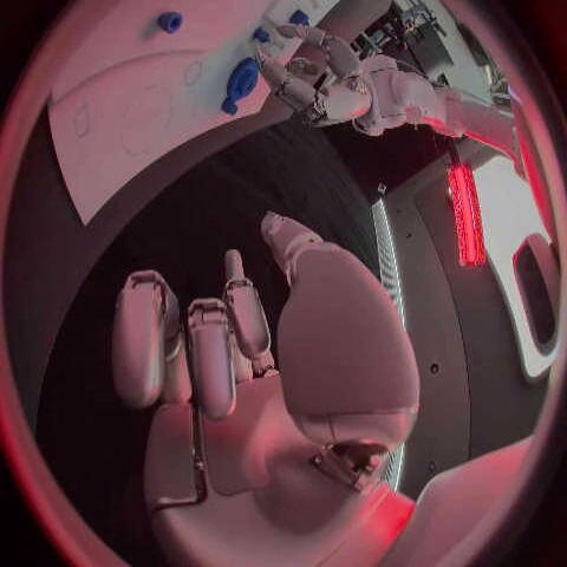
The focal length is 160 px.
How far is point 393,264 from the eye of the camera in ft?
5.923

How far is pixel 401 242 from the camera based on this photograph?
5.940ft

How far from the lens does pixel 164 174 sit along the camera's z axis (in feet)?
0.610

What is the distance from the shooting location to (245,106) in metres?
0.240

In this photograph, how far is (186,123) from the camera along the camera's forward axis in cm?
14.6

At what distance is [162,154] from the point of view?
0.146 meters

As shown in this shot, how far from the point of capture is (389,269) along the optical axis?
1837 mm

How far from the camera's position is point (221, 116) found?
0.200 m
